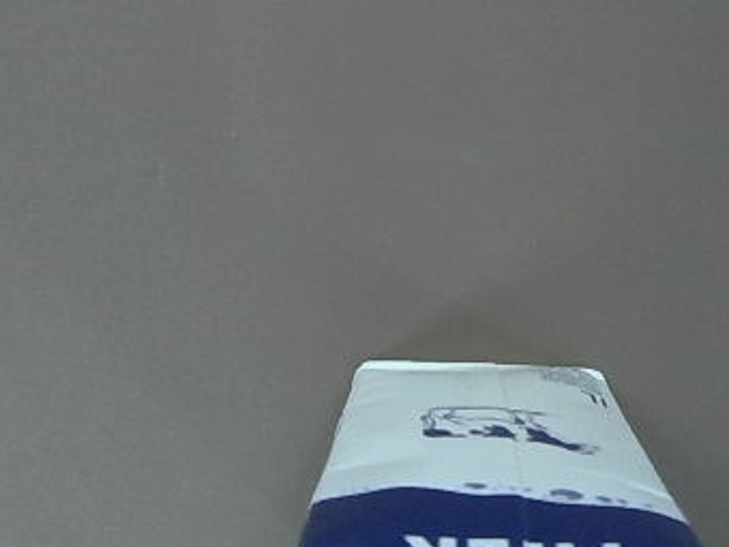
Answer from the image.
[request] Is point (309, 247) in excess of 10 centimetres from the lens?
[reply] Yes.
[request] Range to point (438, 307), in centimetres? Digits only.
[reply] 30.0
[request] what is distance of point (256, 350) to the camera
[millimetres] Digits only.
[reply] 306
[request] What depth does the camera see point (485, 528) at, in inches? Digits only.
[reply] 7.2
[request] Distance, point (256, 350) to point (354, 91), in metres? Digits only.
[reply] 0.083
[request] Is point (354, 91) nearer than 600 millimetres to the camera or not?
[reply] Yes.
